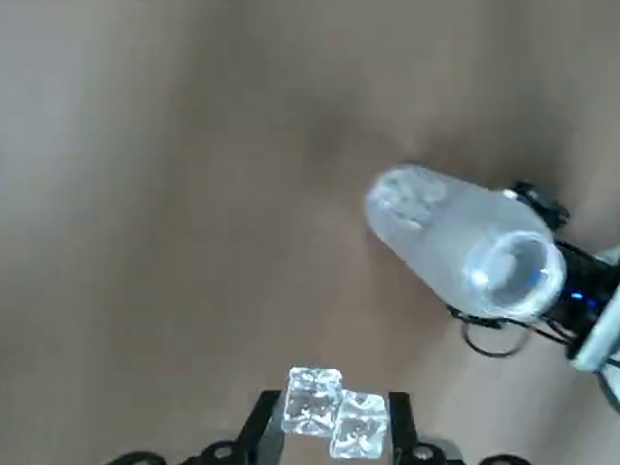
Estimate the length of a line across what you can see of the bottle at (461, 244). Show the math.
Actual size ~ 8.9 cm
Endpoints: (426, 281), (511, 193)
Apparent size = sqrt((511 - 426)**2 + (281 - 193)**2) = 122 px
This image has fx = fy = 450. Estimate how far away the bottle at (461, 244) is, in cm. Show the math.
Depth = focal length * actual size / apparent size = 450 * 8.9 / 122 = 32.8 cm
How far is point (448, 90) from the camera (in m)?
0.474
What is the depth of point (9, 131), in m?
0.388
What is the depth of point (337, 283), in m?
0.508
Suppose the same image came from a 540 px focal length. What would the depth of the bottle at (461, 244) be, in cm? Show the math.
Depth = focal length * actual size / apparent size = 540 * 8.9 / 122 = 39.4 cm
